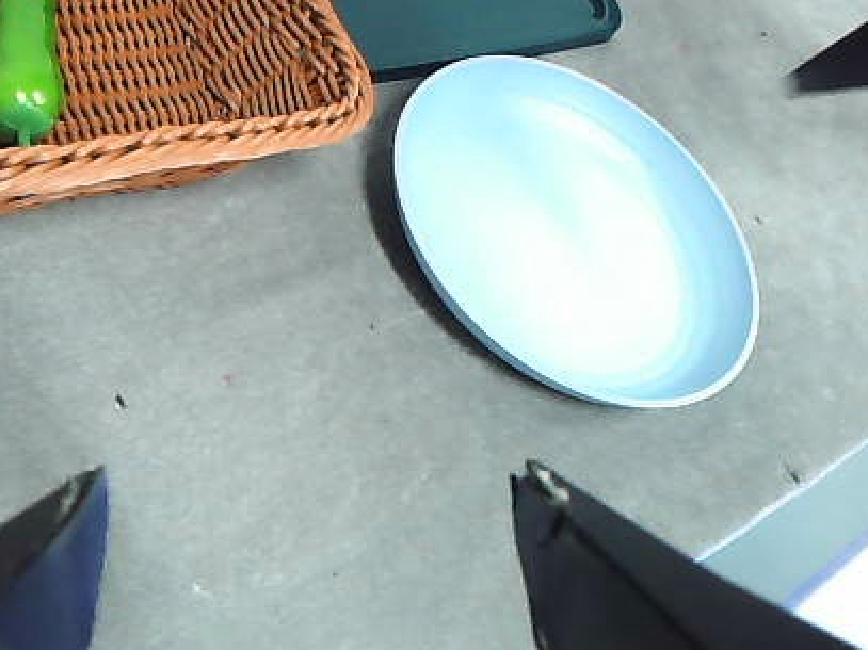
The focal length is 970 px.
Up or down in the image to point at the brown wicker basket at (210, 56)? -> up
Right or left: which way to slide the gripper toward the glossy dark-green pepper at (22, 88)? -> left
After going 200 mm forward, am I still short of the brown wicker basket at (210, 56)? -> yes
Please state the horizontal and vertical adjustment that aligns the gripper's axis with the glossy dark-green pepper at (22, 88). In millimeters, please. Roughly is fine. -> 103 to the left, 22 up
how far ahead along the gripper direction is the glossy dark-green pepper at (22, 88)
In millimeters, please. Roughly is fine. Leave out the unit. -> 233
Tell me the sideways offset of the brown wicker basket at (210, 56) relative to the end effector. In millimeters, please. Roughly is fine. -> 46 to the left
